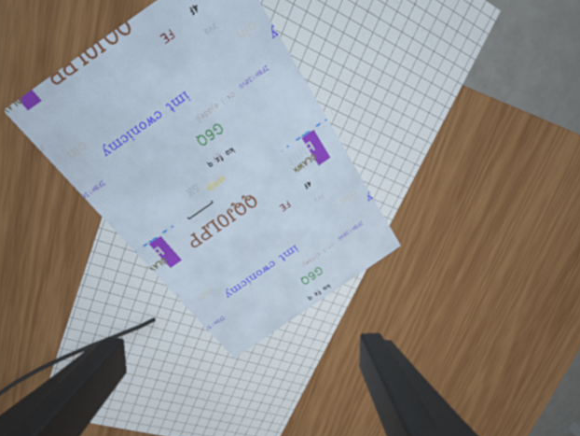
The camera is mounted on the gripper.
Guess how far the point at 71,15 is from the lens. Give it in cm. Reply in plain English.
I'd say 24.7 cm.
Where along the depth axis is the point at 8,307, counting from the camera, in cm? Reply in plain English.
About 30.0 cm from the camera.
Give me the range from the camera to the point at 209,290. Give it in cm. Reply in plain English.
I'd say 32.8 cm.
What's the z-distance of the point at 392,312 from the camera, in cm? Reply in plain English.
37.5 cm from the camera.
The point at 294,216 to the point at 392,312, how far, in cm? Reply in plain English.
It comes to 16.1 cm.
If I'm looking through this camera, how far away is the point at 294,216, in cm? Reply in plain English.
32.1 cm from the camera.
